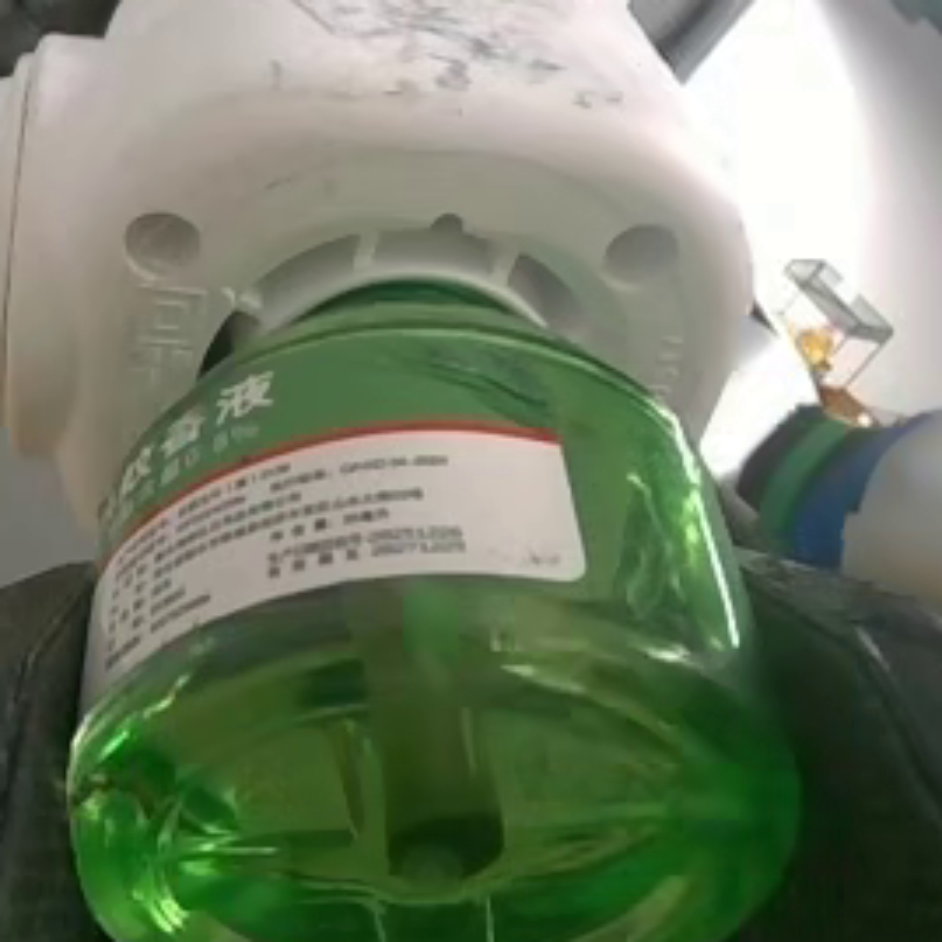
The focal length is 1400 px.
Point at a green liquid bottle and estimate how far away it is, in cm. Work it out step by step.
Position in the image: (435, 761)
Endpoints: (70, 765), (732, 572)
Size in the image = sqrt((732 - 70)^2 + (765 - 572)^2) = 690 px
True size: about 3.9 cm
Depth = focal length * true size / size in the image = 1400 * 3.9 / 690 = 7.9 cm
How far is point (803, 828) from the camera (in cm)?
7.8
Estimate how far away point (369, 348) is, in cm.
8.4
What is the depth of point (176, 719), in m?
0.073
